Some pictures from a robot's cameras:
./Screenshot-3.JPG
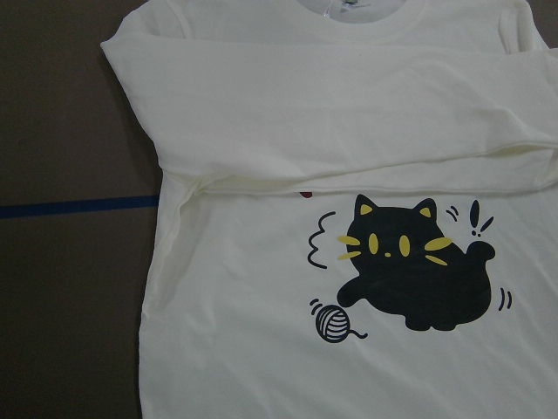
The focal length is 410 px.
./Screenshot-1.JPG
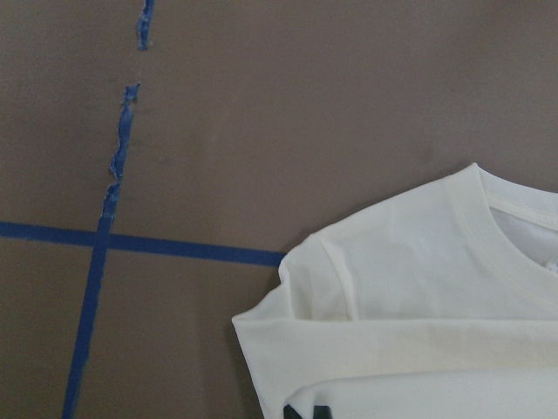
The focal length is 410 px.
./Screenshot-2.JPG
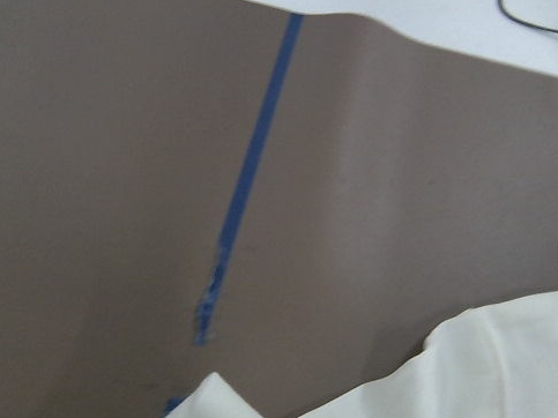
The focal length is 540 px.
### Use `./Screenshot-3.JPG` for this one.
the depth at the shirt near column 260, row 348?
around 0.332 m

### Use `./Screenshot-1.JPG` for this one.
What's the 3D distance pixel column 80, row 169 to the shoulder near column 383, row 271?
around 0.223 m

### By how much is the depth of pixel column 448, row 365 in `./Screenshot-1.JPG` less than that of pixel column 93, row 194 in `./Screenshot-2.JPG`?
0.078 m

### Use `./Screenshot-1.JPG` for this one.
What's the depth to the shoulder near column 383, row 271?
around 0.276 m

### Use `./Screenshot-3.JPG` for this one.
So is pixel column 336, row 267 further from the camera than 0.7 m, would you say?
no

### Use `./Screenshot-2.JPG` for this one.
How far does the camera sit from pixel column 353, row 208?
around 0.352 m

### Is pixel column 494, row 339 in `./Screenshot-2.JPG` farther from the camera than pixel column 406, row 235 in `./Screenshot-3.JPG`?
no

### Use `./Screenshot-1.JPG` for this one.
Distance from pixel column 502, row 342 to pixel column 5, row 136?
around 0.370 m

